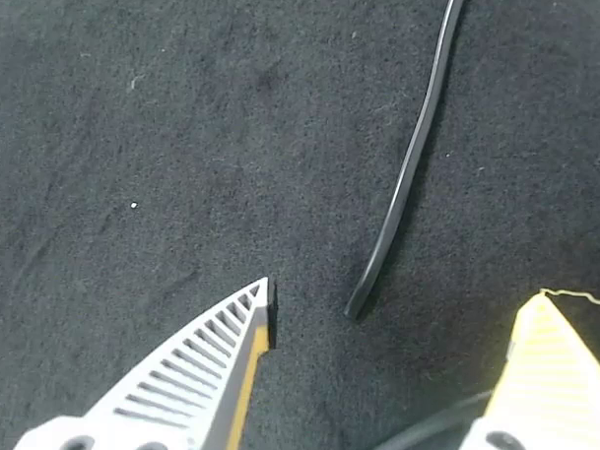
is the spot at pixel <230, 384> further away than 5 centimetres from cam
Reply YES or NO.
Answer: YES
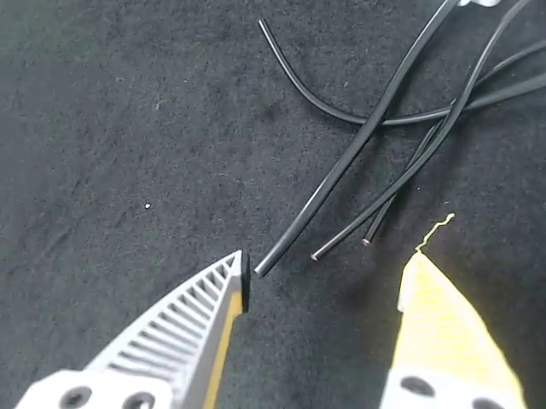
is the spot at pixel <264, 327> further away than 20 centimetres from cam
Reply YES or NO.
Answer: NO
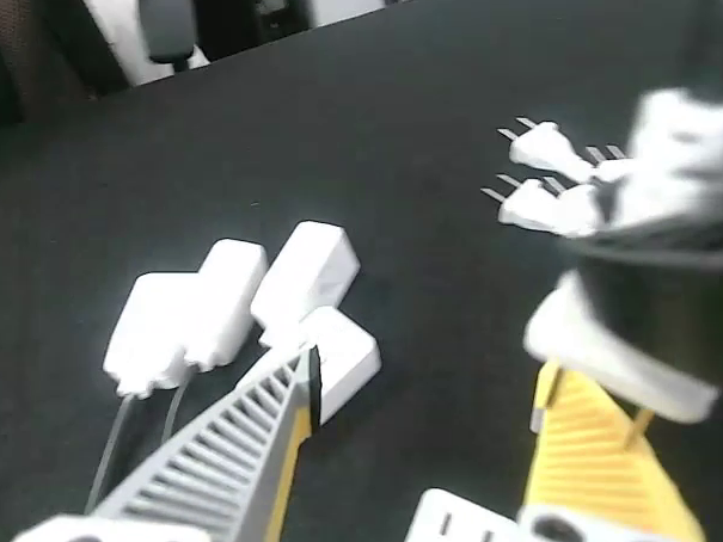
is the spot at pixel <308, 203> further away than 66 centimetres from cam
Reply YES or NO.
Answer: NO
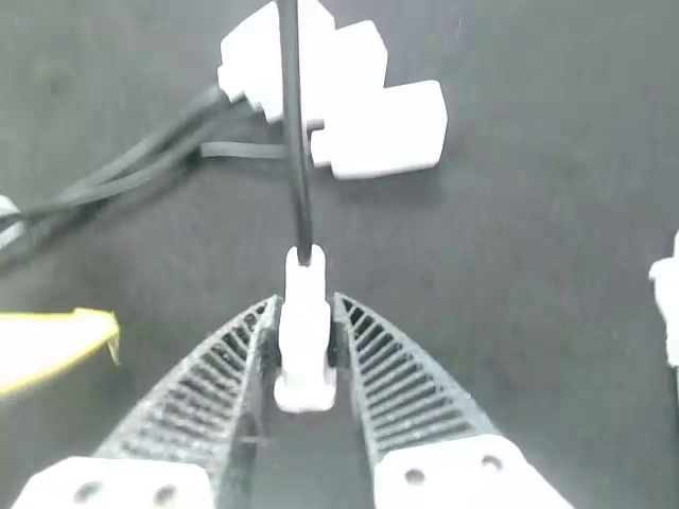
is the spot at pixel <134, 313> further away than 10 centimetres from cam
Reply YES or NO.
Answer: YES
